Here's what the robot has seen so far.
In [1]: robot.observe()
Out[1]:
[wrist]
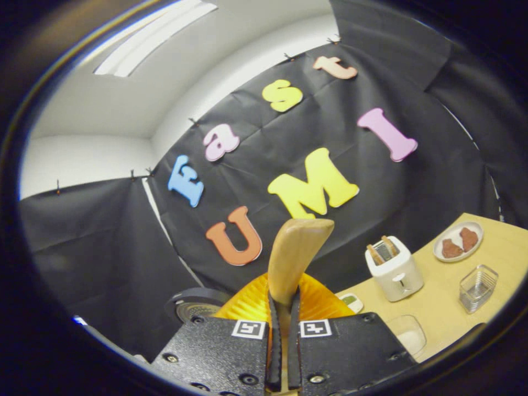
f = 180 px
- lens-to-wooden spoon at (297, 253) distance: 9 cm
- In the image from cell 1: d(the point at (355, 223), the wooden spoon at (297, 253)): 72 cm
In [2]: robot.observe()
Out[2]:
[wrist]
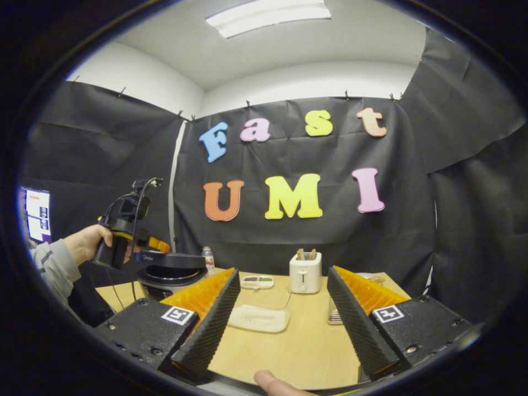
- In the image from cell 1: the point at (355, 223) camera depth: 69 cm
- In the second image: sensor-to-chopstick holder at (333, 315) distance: 36 cm
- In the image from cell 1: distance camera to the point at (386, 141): 61 cm
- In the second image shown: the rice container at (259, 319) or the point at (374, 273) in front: The rice container at (259, 319)
